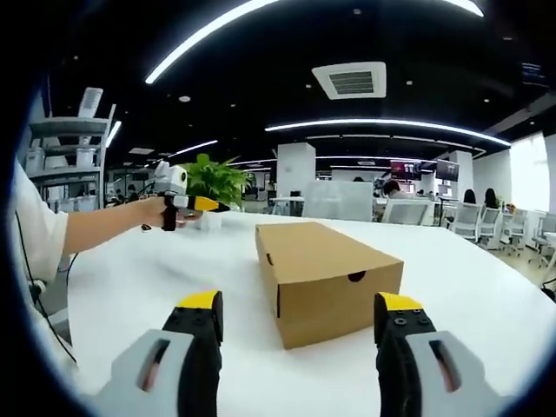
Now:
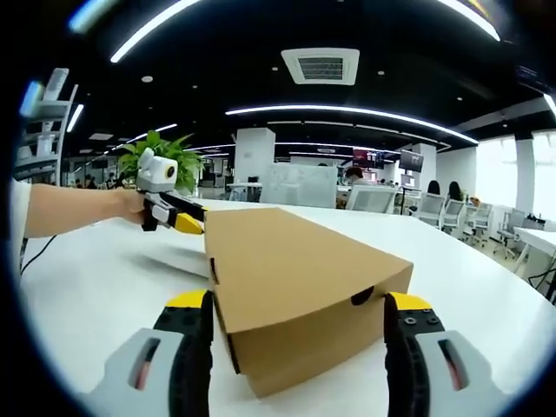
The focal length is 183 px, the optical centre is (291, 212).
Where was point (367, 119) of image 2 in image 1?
[402, 130]
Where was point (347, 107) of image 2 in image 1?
[382, 119]
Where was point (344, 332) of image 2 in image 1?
[347, 296]
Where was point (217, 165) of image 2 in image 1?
[259, 179]
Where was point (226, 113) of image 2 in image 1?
[266, 129]
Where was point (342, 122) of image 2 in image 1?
[379, 134]
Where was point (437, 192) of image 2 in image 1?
[473, 201]
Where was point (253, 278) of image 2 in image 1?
[295, 260]
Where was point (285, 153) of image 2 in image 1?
[326, 167]
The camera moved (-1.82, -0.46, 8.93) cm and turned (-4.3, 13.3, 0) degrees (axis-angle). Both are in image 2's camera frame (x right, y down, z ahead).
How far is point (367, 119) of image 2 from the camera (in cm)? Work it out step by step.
Match in image 1: (402, 130)
Lens distortion: too large to triangulate
Estimated depth ≈ 407.2 cm
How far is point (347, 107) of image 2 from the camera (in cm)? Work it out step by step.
Match in image 1: (382, 119)
Lens distortion: too large to triangulate
Estimated depth ≈ 326.4 cm
